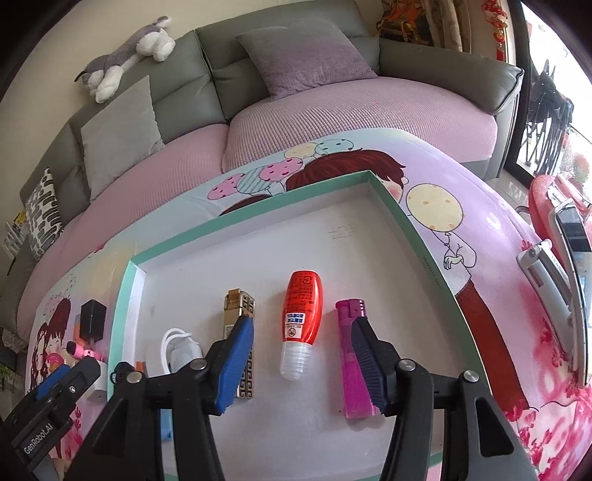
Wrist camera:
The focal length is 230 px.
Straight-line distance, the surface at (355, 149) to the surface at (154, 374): 329 mm.
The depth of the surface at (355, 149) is 278 mm.
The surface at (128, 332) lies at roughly 184 mm from the camera.
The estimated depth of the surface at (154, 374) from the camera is 114 mm.
